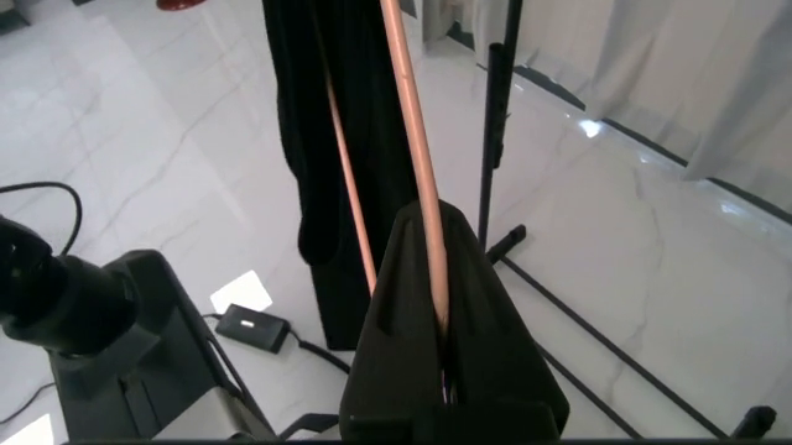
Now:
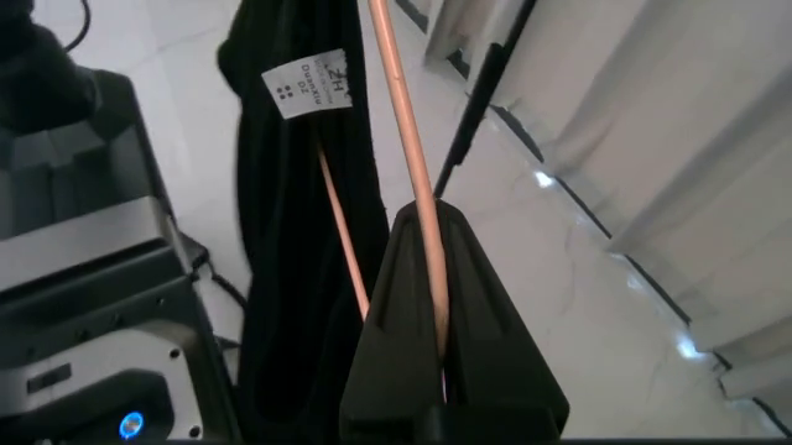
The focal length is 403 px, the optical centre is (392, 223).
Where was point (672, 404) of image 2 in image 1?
out of view
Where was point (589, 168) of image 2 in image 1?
[640, 96]
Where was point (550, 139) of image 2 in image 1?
[585, 80]
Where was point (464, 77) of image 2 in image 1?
[470, 47]
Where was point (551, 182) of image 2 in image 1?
[600, 127]
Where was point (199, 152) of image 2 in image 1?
[248, 226]
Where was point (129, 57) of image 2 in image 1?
[159, 157]
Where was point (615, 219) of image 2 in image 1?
[687, 142]
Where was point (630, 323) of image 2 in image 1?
[740, 254]
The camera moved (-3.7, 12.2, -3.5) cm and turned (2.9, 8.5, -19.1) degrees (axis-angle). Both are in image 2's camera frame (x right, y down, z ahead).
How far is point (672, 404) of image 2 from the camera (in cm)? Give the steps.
Same point in image 1: out of view, so can't triangulate
Depth ≈ 117.1 cm
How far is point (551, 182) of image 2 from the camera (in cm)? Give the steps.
Same point in image 1: (600, 127)
Lens distortion: small
With the camera's turn undone = (600, 127) rotated by (-2.9, -8.5, 19.1) degrees = (544, 212)
Disparity in y = 212 − 182 = 30 px
Pixels from centre = 212 − 223 = -11 px
Depth = (focal length × move down − pixels from centre × move ahead) ÷ disparity = (403 × 12.2 − (-11) × (-3.5)) ÷ 30 = (4916.6 − 38.5) ÷ 30 = 4878.1 ÷ 30 = 162.6 cm
